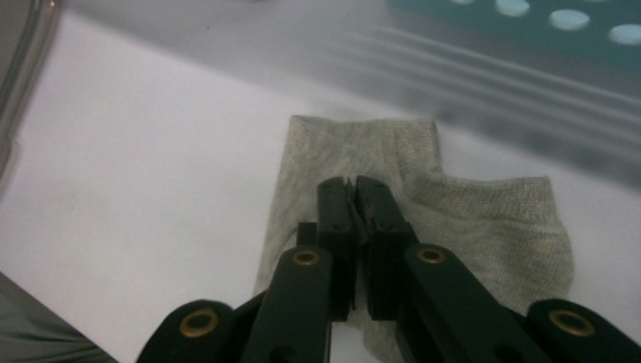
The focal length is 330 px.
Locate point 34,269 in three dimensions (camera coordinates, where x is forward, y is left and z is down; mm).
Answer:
(175, 153, 47)

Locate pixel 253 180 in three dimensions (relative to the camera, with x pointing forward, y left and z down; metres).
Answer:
(0.138, 0.028, 0.000)

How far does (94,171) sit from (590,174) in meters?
0.21

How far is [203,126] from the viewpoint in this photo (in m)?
0.15

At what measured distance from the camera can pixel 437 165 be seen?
0.11 m

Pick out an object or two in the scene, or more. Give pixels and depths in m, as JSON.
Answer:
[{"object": "grey socks", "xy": [484, 227], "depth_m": 0.094}]

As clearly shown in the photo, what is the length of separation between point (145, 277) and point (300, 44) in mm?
126

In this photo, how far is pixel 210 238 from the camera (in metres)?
0.14

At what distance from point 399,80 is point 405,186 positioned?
1.89 inches

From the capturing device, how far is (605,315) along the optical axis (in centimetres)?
10.2

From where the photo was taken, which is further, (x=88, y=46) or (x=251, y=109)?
(x=88, y=46)

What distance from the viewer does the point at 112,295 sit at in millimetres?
159

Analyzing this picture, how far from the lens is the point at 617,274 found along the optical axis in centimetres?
10.1

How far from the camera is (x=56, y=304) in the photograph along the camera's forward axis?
0.17m

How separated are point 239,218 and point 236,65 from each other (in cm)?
6.6

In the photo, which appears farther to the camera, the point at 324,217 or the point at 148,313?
the point at 148,313

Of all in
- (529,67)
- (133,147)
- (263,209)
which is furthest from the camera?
(133,147)

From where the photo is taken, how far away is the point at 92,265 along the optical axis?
0.16 meters
